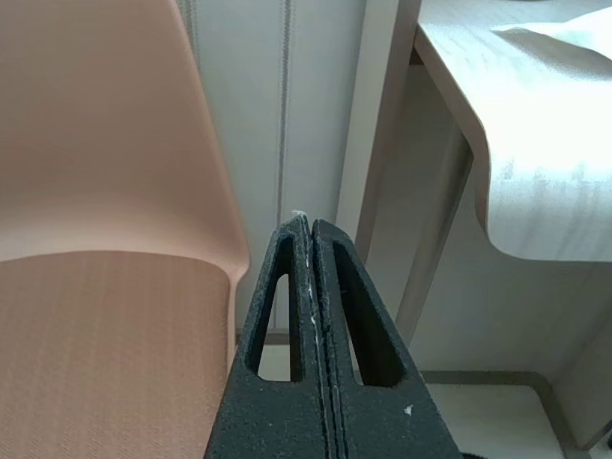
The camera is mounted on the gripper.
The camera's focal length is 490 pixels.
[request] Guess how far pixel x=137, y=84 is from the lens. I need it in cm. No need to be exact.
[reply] Looks like 54 centimeters.
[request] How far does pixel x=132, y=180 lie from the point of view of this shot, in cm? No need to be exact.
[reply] The camera is 61 centimeters from pixel x=132, y=180.
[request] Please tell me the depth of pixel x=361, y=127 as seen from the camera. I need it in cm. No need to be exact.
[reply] Close to 55 centimeters.
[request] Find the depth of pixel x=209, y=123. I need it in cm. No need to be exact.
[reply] The depth is 58 centimeters.
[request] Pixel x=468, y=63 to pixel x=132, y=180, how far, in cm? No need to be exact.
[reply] Looks like 43 centimeters.
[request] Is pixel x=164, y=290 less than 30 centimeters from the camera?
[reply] No
